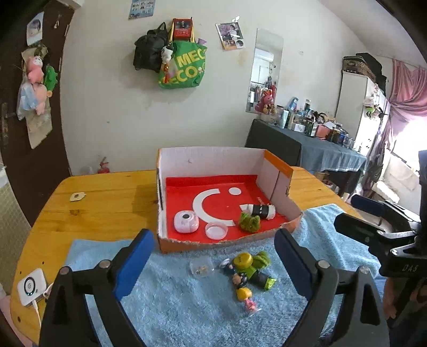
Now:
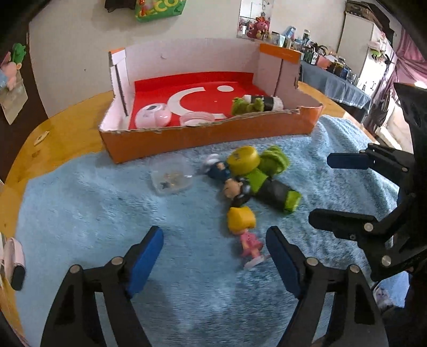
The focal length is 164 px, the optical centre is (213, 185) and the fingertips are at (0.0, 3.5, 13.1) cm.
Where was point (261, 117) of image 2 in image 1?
[256, 235]
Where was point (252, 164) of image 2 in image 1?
[248, 264]
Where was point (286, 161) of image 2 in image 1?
[268, 261]
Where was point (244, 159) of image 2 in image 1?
[244, 262]
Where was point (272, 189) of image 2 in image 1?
[258, 278]
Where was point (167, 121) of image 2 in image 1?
[197, 228]
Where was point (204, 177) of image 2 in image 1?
[220, 270]
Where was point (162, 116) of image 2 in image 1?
[194, 225]
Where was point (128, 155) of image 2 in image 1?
[172, 249]
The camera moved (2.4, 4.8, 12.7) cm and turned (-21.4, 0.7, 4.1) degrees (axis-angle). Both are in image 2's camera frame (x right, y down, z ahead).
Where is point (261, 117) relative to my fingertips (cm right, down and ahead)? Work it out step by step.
Same point in image 1: (256, 235)
Lens distortion: too large to triangulate
Estimated depth ≈ 15.2 cm
Right of the camera ≈ 4.9 cm
Down from the camera ≈ -6.9 cm
Offset = (right, down, depth) - fingertips = (4.9, -6.9, 15.2) - (0.0, 3.5, 13.1) = (4.9, -10.4, 2.1) cm
Between the fingers? no
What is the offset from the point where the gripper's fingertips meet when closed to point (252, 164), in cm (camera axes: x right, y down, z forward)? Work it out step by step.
Same point in image 1: (248, 264)
Lens distortion: too large to triangulate
Estimated depth ≈ 14.5 cm
Right of the camera = (x - centre x) * depth / focal length = (252 - 213) * 14.5 / 164 = 3.4 cm
Down from the camera = (y - centre y) * depth / focal length = (164 - 185) * 14.5 / 164 = -1.9 cm
Offset = (right, down, depth) - fingertips = (3.4, -1.9, 14.5) - (0.0, 3.5, 13.1) = (3.4, -5.4, 1.4) cm
Between the fingers? no
